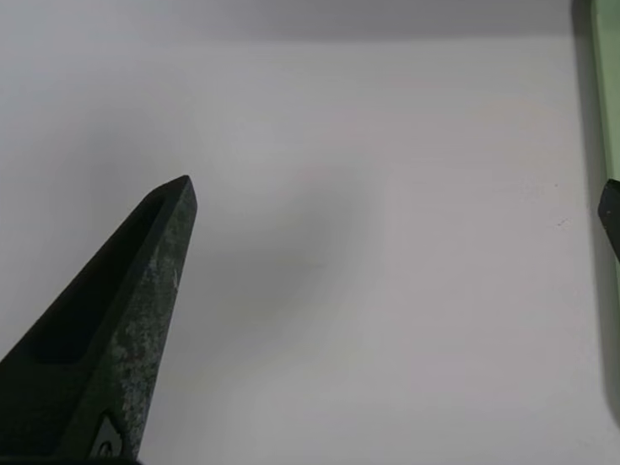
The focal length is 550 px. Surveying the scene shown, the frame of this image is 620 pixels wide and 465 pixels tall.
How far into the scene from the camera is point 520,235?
10.44 inches

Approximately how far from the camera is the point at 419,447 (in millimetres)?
250

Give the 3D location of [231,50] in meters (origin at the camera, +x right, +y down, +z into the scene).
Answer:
(-0.044, -0.104, 0.312)

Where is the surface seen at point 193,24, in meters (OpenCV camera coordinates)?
(-0.067, -0.121, 0.319)

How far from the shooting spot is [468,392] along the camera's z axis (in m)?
0.25

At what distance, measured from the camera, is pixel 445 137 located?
0.28 meters

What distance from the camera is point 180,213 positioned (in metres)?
0.12

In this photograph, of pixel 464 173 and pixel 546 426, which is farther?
pixel 464 173

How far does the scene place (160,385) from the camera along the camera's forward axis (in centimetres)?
27.3

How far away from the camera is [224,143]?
299 mm

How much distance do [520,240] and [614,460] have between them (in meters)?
0.11

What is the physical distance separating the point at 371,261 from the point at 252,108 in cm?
10.8

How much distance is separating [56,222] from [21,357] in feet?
0.80

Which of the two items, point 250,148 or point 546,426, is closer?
point 546,426

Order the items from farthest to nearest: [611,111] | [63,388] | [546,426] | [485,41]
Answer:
[485,41]
[611,111]
[546,426]
[63,388]

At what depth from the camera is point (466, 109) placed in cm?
28.4

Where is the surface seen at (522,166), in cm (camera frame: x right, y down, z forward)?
(11.1, -3.4, 27.3)

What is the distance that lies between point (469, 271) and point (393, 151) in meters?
0.07

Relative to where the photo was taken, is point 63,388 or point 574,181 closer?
point 63,388

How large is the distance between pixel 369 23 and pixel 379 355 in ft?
0.60

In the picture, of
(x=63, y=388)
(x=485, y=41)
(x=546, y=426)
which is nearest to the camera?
(x=63, y=388)

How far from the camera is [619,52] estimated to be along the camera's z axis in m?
0.28

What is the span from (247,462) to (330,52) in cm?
21.6
